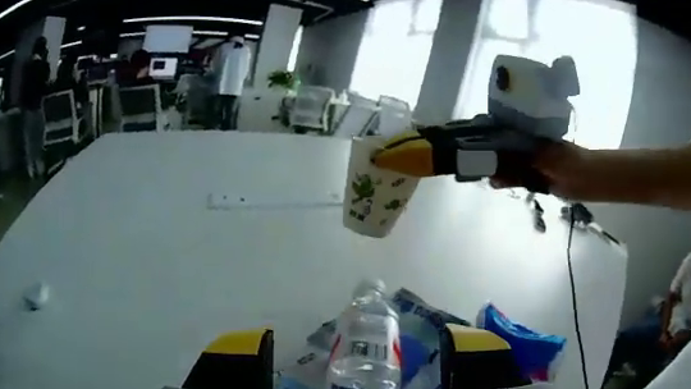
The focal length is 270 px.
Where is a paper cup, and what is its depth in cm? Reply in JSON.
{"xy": [378, 193], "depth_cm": 23.7}
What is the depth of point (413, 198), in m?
0.673
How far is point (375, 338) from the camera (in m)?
0.191
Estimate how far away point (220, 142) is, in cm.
76.1
